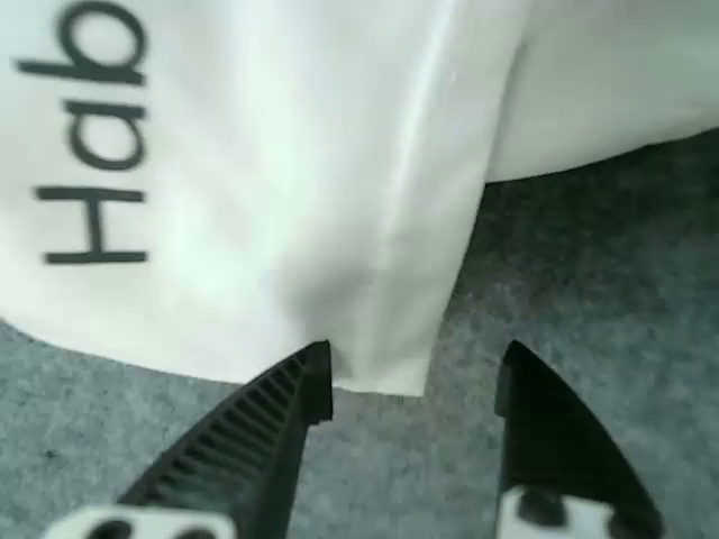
The distance from the camera to the spot at pixel (425, 512) is 170mm.
Along the camera's viewing axis, the spot at pixel (132, 437) is 196mm out.
The spot at pixel (154, 384) lies at roughly 188mm from the camera.
The spot at pixel (677, 427) lies at roughly 143mm from the camera.
